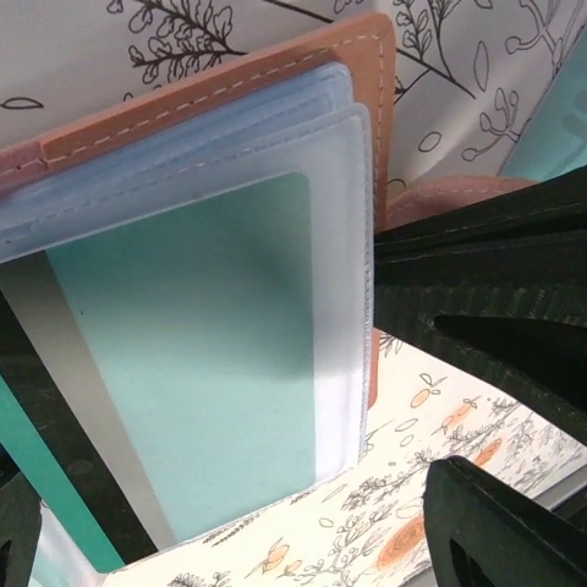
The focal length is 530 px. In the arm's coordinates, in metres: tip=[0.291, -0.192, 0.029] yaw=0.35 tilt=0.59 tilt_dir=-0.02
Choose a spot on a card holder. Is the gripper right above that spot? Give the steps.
Card holder: pixel (201, 192)
Spot straight below the gripper: (208, 448)
Error right in the picture ≈ 0.001 m
Error up in the picture ≈ 0.053 m
Picture right, in the arm's axes = (cos(yaw), sin(yaw)) = (cos(0.35), sin(0.35)) = (0.939, 0.343)
Picture up, in the arm's axes = (-sin(yaw), cos(yaw)) = (-0.343, 0.939)
Move = error right × picture right + error up × picture up = 0.001 × (0.939, 0.343) + 0.053 × (-0.343, 0.939) = (-0.017, 0.050) m
Goal = tip + move = (0.291, -0.192) + (-0.017, 0.050) = (0.274, -0.142) m
Distance to move = √((-0.017)² + 0.050²) = 0.053 m
Lined up (within 0.02 m)? 0.053 ≥ 0.02, so no
